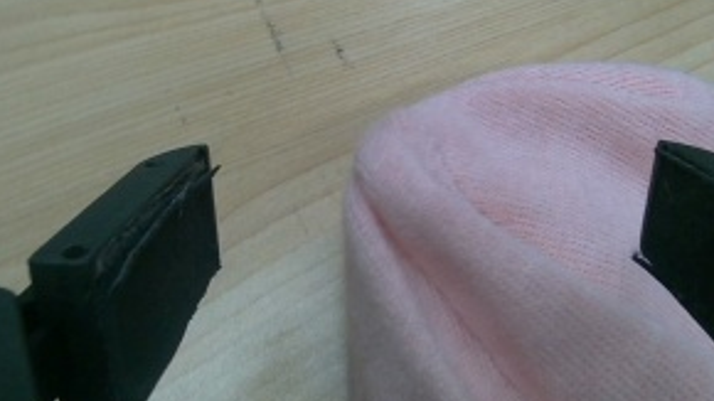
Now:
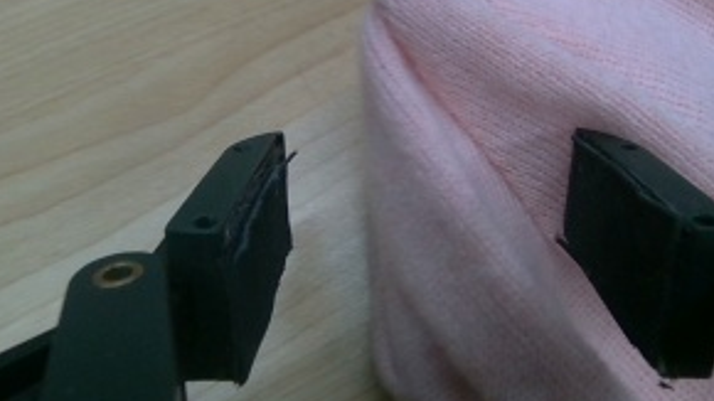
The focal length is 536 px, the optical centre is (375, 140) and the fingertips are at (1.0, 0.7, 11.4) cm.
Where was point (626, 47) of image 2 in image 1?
[563, 210]
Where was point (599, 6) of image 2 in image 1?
[544, 171]
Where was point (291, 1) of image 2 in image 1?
[291, 145]
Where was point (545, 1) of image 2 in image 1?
[498, 168]
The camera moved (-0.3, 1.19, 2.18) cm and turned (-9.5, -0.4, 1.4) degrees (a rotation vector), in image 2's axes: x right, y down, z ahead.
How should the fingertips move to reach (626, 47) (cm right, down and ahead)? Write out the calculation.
Same point in image 1: (563, 210)
Lens distortion: small
Without the rotation = (563, 210) rotated by (9.5, 0.4, -1.4) degrees = (566, 116)
Disparity in y = 116 - 47 = 69 px
Pixels from centre = 116 - 140 = -24 px
Depth = (focal length × move down - pixels from centre × move ahead) / disparity = (536 × 1.19 - (-24) × 2.18) / 69 = (637.84 - (-52.32)) / 69 = 690.16 / 69 = 10.0 cm
Right of the camera = (x - centre x) × depth / focal length = (626 - 375) × 10.0 / 536 = 4.7 cm
Down from the camera = (y - centre y) × depth / focal length = (47 - 140) × 10.0 / 536 = -1.7 cm
Offset = (right, down, depth) - fingertips = (4.7, -1.7, 10.0) - (1.0, 0.7, 11.4) = (3.7, -2.4, -1.4) cm
If I closed now, would that point be between the fingertips? no
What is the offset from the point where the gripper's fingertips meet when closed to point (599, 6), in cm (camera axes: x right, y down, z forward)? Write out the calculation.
Same point in image 1: (544, 171)
Lens distortion: small
Without the rotation = (544, 171) rotated by (9.5, 0.4, -1.4) degrees = (549, 78)
Disparity in y = 78 - 6 = 72 px
Pixels from centre = 78 - 140 = -62 px
Depth = (focal length × move down - pixels from centre × move ahead) / disparity = (536 × 1.19 - (-62) × 2.18) / 72 = (637.84 - (-135.16)) / 72 = 773 / 72 = 10.7 cm
Right of the camera = (x - centre x) × depth / focal length = (599 - 375) × 10.7 / 536 = 4.5 cm
Down from the camera = (y - centre y) × depth / focal length = (6 - 140) × 10.7 / 536 = -2.7 cm
Offset = (right, down, depth) - fingertips = (4.5, -2.7, 10.7) - (1.0, 0.7, 11.4) = (3.5, -3.4, -0.7) cm
If I closed now, would that point be between the fingertips? no
